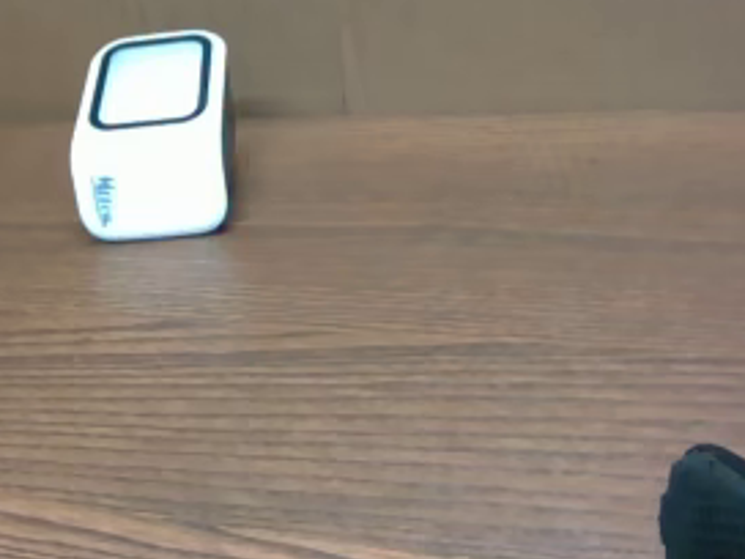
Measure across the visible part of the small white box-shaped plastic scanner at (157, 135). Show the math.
True size ~ 9.2 cm
Edge pixels: (75, 135), (231, 135)
Size in the image = 231 - 75 = 156 px
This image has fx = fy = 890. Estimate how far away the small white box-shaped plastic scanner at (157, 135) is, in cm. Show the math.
Distance from the camera = focal length * true size / size in the image = 890 * 9.2 / 156 = 52.5 cm
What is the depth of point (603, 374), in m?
0.368
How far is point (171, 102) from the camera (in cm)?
53.1
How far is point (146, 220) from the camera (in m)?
0.518
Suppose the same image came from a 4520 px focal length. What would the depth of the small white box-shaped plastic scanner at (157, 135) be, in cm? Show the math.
Distance from the camera = focal length * true size / size in the image = 4520 * 9.2 / 156 = 266.6 cm
